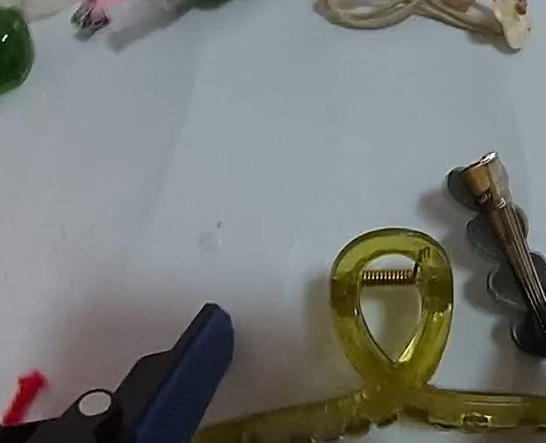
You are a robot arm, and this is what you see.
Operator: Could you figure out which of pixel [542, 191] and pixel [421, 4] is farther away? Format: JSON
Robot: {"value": "pixel [421, 4]"}
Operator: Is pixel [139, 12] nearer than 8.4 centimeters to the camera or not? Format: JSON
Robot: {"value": false}
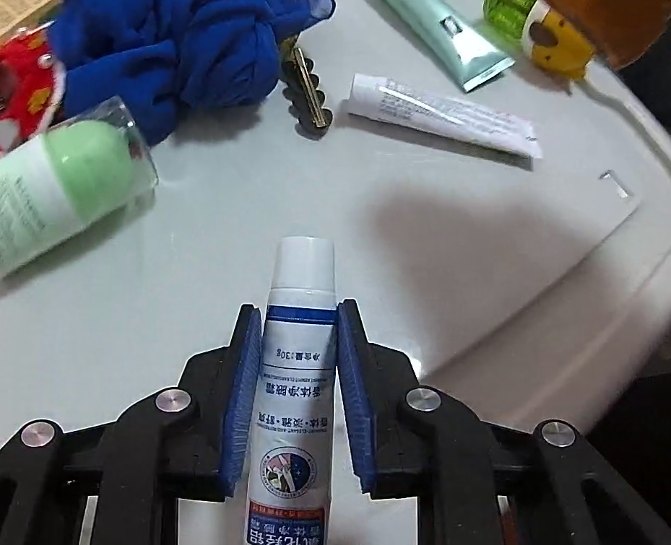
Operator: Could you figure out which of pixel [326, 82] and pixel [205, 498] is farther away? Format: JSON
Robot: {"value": "pixel [326, 82]"}
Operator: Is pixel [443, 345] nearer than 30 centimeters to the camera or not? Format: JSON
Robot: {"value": true}
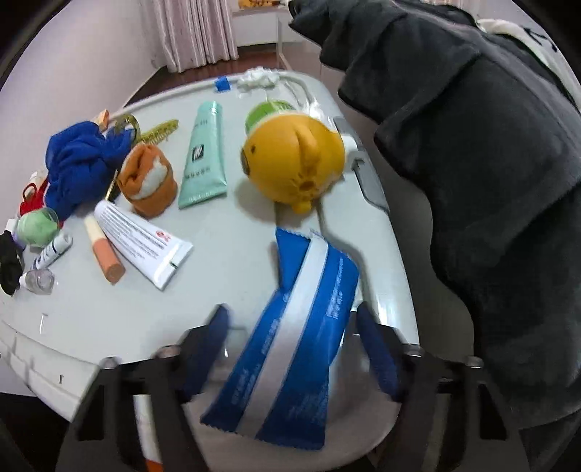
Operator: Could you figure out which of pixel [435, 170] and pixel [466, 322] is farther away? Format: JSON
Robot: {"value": "pixel [435, 170]"}
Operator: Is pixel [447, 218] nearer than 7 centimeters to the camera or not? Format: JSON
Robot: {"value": false}
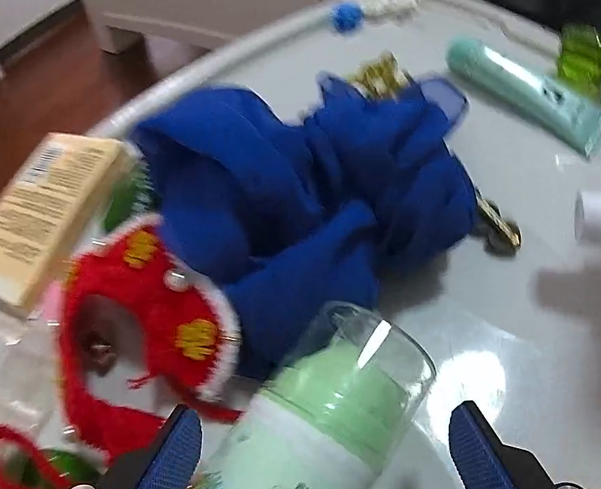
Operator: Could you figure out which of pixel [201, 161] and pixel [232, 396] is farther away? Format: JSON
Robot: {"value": "pixel [232, 396]"}
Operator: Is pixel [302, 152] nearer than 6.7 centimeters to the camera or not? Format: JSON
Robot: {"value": false}
